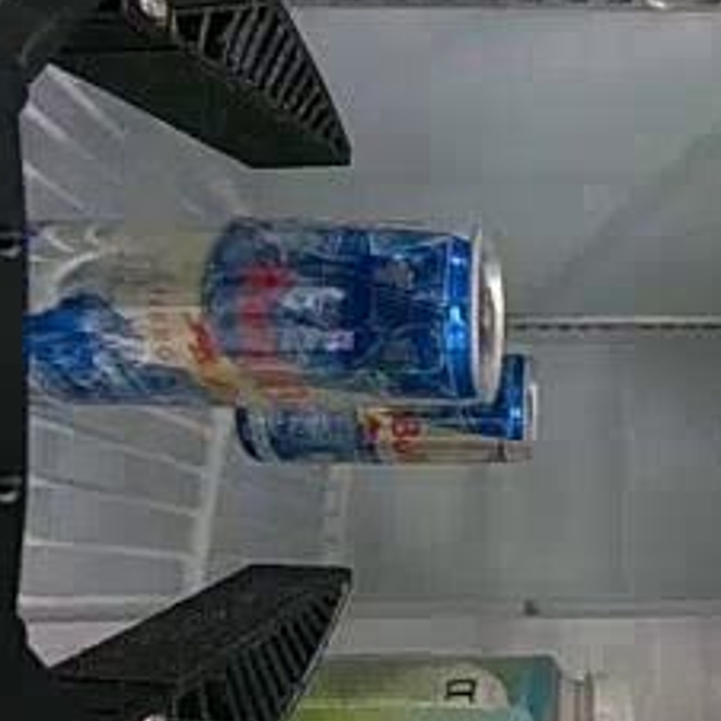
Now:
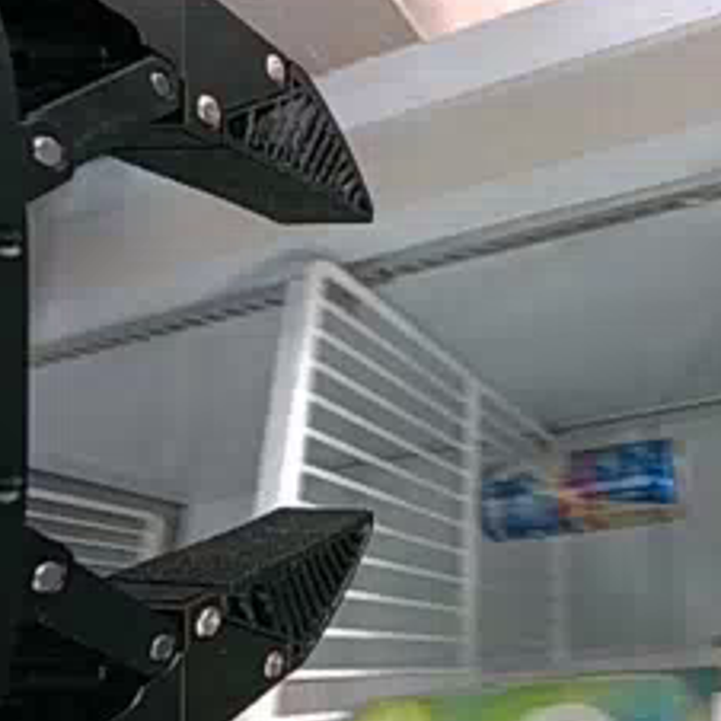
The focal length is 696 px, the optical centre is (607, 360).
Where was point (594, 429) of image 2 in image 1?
hidden
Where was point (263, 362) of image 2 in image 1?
out of view
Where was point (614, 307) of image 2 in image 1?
[489, 163]
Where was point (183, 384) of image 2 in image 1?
out of view
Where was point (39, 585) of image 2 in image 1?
on the gripper
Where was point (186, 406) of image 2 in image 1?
out of view
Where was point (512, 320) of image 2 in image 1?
hidden
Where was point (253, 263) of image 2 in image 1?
out of view
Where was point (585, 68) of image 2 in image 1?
out of view
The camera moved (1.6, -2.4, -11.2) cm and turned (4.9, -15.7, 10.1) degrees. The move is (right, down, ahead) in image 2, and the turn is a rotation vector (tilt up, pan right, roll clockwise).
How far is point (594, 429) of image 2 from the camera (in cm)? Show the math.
Match in image 1: hidden, so can't triangulate
Depth by eye ≈ 61.5 cm
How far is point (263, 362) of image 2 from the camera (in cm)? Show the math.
Match in image 1: out of view, so can't triangulate
Depth by eye ≈ 44.4 cm
